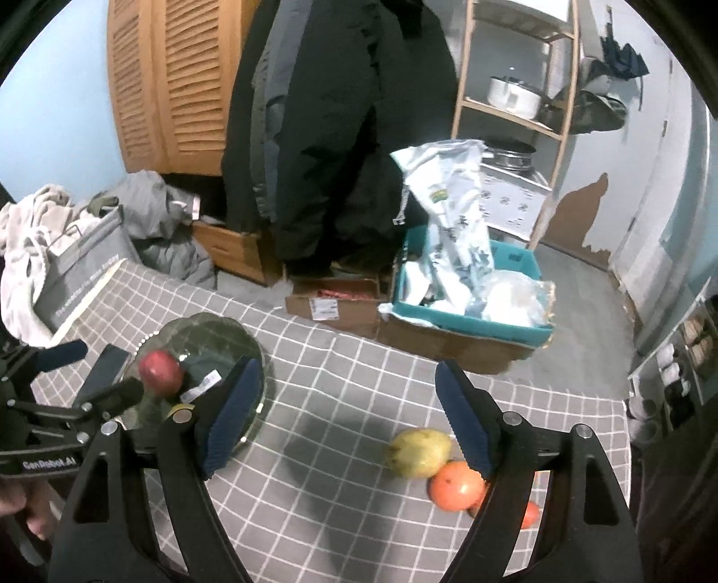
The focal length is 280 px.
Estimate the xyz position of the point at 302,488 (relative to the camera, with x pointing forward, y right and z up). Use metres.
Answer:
(0.259, -0.052, -0.230)

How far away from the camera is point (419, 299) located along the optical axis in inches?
21.98

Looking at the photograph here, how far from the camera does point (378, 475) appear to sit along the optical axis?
284 millimetres

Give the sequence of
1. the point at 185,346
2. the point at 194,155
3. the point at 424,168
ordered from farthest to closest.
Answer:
the point at 194,155
the point at 424,168
the point at 185,346

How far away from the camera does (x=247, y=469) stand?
0.268 meters

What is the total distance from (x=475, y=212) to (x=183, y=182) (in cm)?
102.1

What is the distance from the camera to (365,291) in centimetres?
84.3

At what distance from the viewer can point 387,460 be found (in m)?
0.270

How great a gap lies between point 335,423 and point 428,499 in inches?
6.34

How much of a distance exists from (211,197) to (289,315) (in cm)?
81.1

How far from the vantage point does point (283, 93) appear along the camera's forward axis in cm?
43.5

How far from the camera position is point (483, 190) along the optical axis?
0.607m

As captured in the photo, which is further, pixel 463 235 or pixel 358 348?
pixel 463 235

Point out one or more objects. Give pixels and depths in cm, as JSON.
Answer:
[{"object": "green pear", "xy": [420, 451], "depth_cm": 25.4}, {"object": "bowl", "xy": [251, 348], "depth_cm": 36.0}]

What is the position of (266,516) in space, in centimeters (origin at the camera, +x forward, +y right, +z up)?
(22.5, -9.1, -25.6)

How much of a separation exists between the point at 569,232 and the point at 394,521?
68.13 inches

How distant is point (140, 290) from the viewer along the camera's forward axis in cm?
46.7
